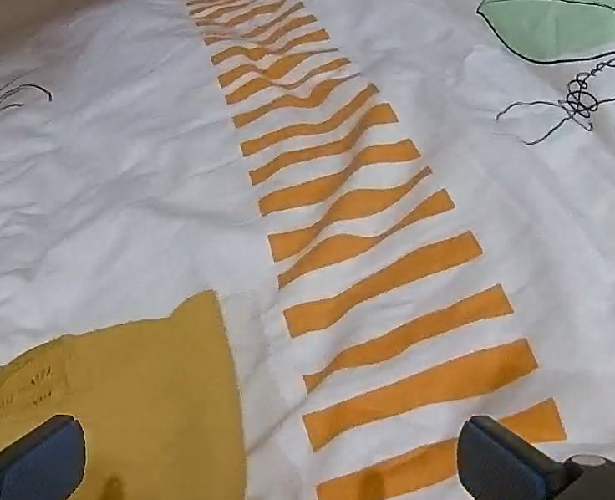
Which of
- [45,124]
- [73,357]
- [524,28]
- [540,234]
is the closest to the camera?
[540,234]

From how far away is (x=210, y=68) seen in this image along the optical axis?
0.46 meters

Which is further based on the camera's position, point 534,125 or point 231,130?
point 231,130

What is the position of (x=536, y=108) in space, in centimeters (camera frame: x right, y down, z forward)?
(13.4, -8.4, 34.5)

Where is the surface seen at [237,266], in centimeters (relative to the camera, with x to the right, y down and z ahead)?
(-3.6, 0.8, 32.2)

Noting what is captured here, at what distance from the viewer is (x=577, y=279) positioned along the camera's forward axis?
25.3 cm

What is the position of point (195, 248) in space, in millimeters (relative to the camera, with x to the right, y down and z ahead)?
(-61, -1, 337)

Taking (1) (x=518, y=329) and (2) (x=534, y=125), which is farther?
(2) (x=534, y=125)

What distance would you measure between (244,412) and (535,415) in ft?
0.40

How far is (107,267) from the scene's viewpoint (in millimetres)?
351

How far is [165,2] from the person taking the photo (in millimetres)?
612

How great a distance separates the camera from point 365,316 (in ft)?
0.92

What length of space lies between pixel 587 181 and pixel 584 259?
0.181 ft

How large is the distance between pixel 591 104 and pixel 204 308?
0.24 m

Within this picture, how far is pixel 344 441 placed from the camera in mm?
240

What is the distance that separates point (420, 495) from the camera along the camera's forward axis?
0.710 ft

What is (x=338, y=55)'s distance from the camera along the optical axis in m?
0.45

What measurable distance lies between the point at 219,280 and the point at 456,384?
135mm

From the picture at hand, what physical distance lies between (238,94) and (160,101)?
6.8 cm

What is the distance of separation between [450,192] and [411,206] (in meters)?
0.02

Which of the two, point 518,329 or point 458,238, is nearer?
point 518,329

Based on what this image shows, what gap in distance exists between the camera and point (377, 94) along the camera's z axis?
38.0cm

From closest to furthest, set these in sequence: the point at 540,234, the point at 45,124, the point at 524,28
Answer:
1. the point at 540,234
2. the point at 524,28
3. the point at 45,124
